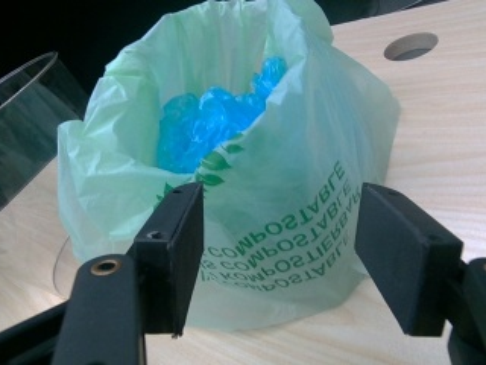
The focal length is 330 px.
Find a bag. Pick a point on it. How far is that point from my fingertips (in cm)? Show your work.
Where the fingertips would meet: pixel (274, 201), depth ≈ 11.2 cm
Bag: pixel (284, 137), depth ≈ 12.8 cm
Ahead = object depth - fingertip depth = 12.8 - 11.2 = 1.6 cm
Right of the fingertips ≈ 0.5 cm
Down from the fingertips ≈ -2.4 cm
Total distance = sqrt(ahead^2 + right^2 + down^2) = sqrt(1.6^2 + 0.5^2 + (-2.4)^2) = 2.9 cm
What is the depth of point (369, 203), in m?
0.095
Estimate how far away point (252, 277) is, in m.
0.166
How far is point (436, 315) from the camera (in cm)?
7.4
